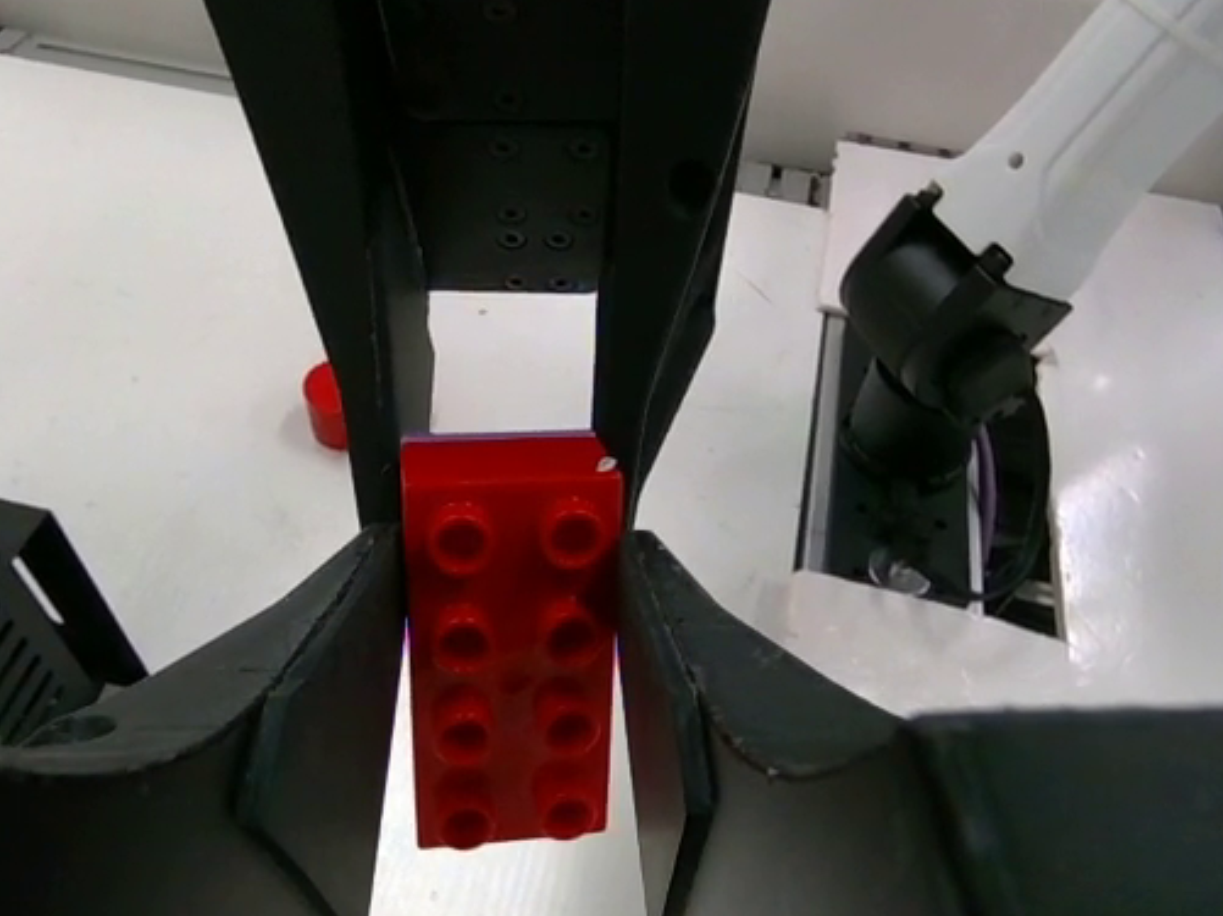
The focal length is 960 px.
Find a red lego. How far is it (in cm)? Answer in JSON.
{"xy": [513, 519], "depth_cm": 13.8}
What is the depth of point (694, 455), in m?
0.52
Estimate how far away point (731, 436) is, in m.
0.53
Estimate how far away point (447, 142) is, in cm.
17.7
